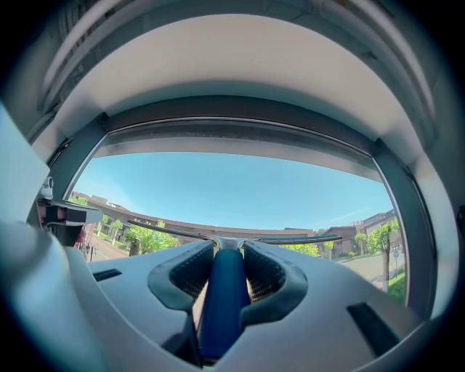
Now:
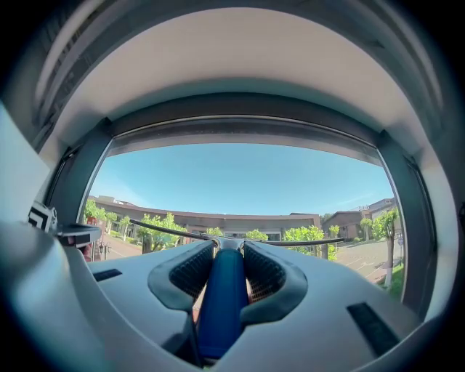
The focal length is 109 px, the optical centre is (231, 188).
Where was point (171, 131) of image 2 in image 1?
[165, 131]
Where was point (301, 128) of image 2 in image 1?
[297, 134]
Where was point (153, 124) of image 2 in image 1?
[149, 122]
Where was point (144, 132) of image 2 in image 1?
[140, 129]
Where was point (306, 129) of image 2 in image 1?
[301, 136]
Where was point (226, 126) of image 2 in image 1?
[220, 129]
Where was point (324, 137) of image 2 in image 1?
[320, 145]
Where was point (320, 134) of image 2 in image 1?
[316, 141]
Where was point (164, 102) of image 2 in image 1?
[162, 101]
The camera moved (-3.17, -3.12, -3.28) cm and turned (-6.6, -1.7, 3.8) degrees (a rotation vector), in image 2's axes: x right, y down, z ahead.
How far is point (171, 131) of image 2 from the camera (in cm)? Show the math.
Same point in image 1: (165, 131)
Lens distortion: too large to triangulate
Depth ≈ 45.8 cm
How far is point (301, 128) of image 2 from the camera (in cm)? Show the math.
Same point in image 1: (297, 134)
Lens distortion: too large to triangulate
Depth ≈ 39.7 cm
